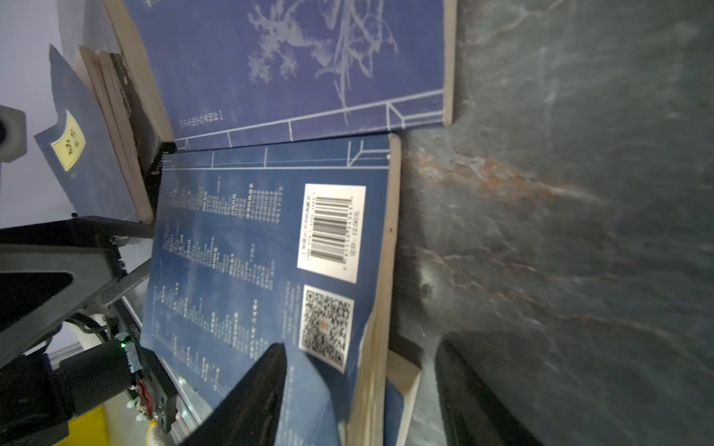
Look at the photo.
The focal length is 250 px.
(1) Range to point x=427, y=191 (inches)? No need to be exact.
Solution: ~4 inches.
(2) At what distance from the camera does point x=215, y=390 appear (inches)? No need to be exact.
Solution: ~5 inches.
(3) Identify the one closer to the camera: point x=113, y=143 or point x=257, y=257.
Solution: Point x=257, y=257.
(4) Estimate the distance between the camera and point x=284, y=320. Measure in inches. No need to be exact.
Solution: ~4 inches.
(5) distance camera point x=219, y=340
Measure in inches. No need to be exact.
Solution: ~5 inches.
(6) Point x=78, y=168 from point x=113, y=143, distance (inches)? No need to be exact.
Solution: ~5 inches.
(7) How far is point x=78, y=168 from me, looking through this camera (inches)? No need to be exact.
Solution: ~10 inches.
